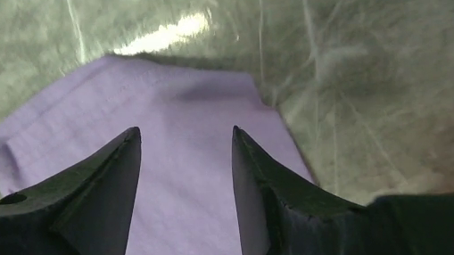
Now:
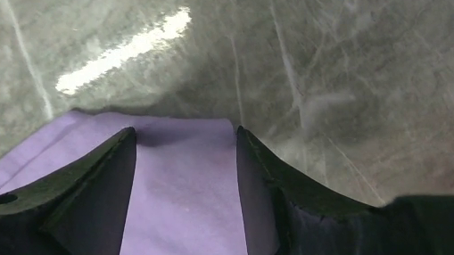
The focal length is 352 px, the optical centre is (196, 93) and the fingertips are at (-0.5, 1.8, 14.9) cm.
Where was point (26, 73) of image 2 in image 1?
[65, 15]
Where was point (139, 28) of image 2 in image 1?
out of view
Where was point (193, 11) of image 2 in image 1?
out of view
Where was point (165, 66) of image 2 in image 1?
[196, 14]
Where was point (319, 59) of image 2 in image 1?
[337, 13]
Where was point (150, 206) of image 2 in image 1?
[167, 151]
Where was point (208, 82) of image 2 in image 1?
[234, 31]
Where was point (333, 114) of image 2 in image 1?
[346, 67]
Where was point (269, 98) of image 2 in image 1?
[288, 49]
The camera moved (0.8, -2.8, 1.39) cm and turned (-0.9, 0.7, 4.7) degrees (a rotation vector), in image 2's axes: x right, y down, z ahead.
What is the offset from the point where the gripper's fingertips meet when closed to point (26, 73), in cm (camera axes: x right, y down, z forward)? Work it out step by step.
In image 1: (65, 15)
Lens distortion: small
Without the rotation = (65, 15) rotated by (0.9, -0.7, -4.7) degrees = (53, 20)
Disparity in y = 20 − 73 = -53 px
Pixels from centre = 20 − 93 = -73 px
Depth = (focal length × move down − pixels from centre × move ahead) / disparity = (352 × (-2.8) − (-73) × 1.39) / (-53) = (-985.6 − (-101.47)) / (-53) = -884.13 / (-53) = 16.7 cm
Right of the camera = (x − centre x) × depth / focal length = (26 − 196) × 16.7 / 352 = -8.1 cm
Down from the camera = (y − centre y) × depth / focal length = (73 − 93) × 16.7 / 352 = -0.9 cm
From the fingertips = (right, down, depth) − fingertips = (-8.1, -0.9, 16.7) − (-0.5, 1.8, 14.9) = (-7.6, -2.7, 1.8) cm
Between the fingers? no
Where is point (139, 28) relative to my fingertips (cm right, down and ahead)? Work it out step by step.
In image 1: out of view, so can't triangulate
Depth by eye ≈ 14.7 cm
Right of the camera = (x − centre x) × depth / focal length = (139 − 196) × 14.7 / 352 = -2.4 cm
Down from the camera = (y − centre y) × depth / focal length = (28 − 93) × 14.7 / 352 = -2.7 cm
From the fingertips = (right, down, depth) − fingertips = (-2.4, -2.7, 14.7) − (-0.5, 1.8, 14.9) = (-1.9, -4.5, -0.2) cm
Between the fingers? no
